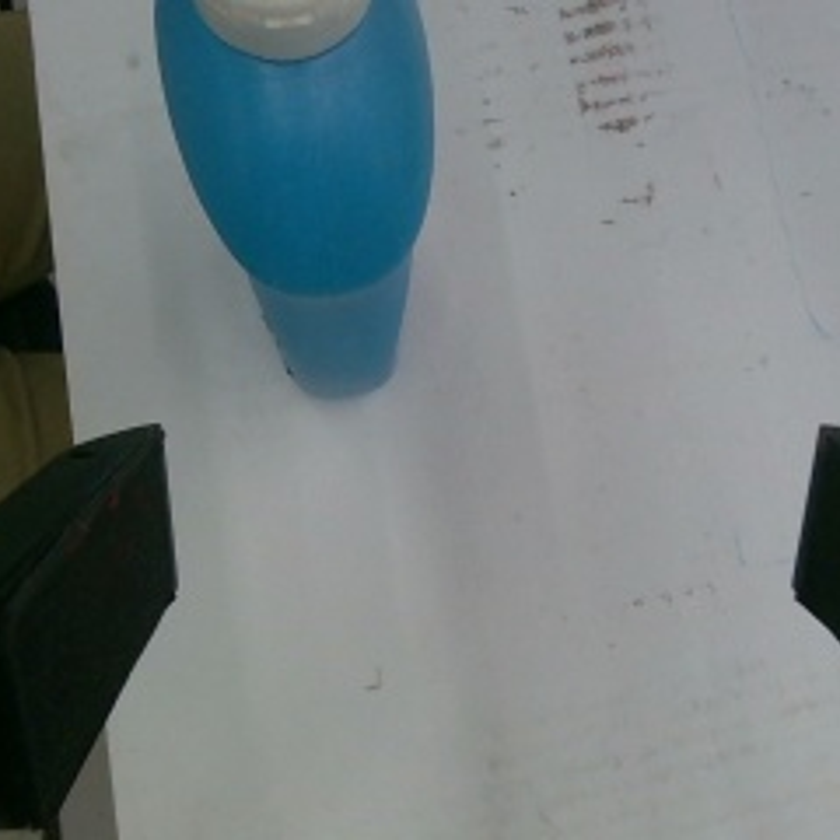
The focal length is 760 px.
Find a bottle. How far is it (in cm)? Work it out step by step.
Location: (306, 166)
Edges: (201, 199), (428, 199)
Span in pixels = 428 - 201 = 227 px
True span ≈ 4.5 cm
Distance from the camera = focal length * true span / span in pixels = 760 * 4.5 / 227 = 15.1 cm
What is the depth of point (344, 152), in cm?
14.2
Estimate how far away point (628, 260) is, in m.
0.32
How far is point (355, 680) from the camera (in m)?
0.29
